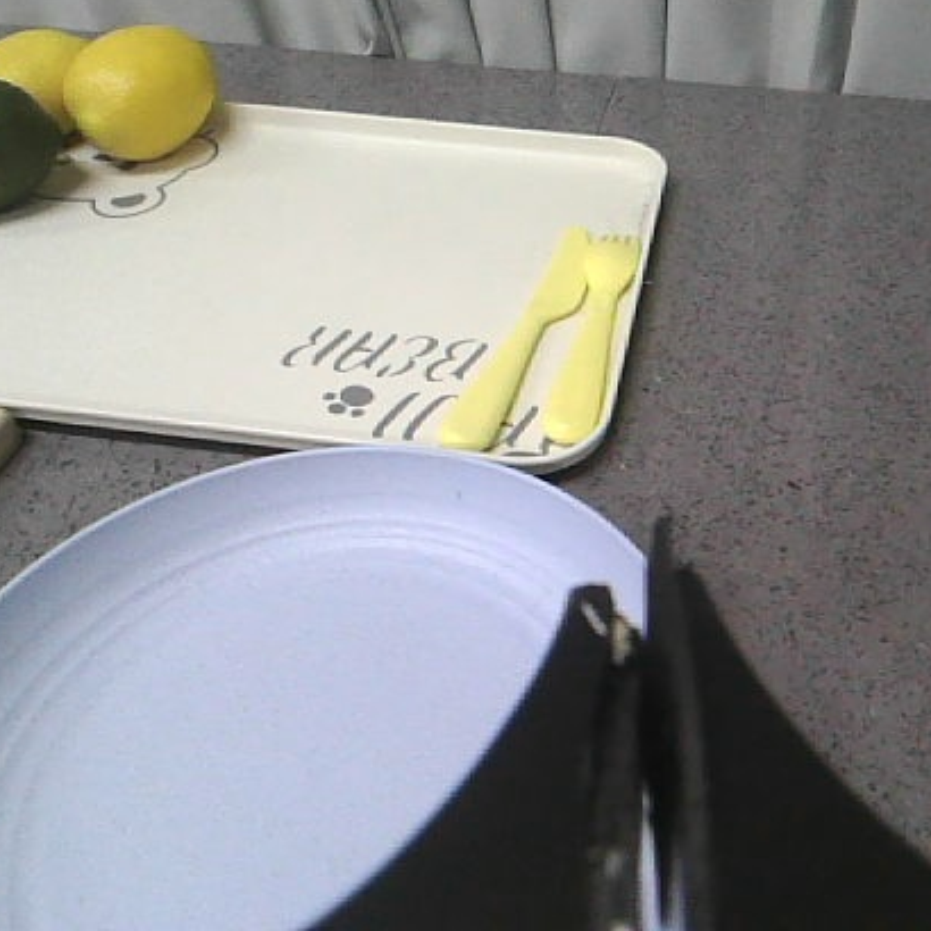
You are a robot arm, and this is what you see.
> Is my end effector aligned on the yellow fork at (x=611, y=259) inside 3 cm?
No.
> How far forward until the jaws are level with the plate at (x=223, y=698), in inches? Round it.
7
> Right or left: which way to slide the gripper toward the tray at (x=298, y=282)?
left
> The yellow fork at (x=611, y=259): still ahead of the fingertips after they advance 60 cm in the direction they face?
No.
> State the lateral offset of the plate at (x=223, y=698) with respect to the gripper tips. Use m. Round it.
left 0.13
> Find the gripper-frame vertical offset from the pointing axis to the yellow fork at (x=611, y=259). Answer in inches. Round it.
down 3
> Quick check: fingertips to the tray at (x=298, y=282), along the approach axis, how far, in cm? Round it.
40
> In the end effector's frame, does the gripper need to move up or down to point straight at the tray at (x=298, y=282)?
down
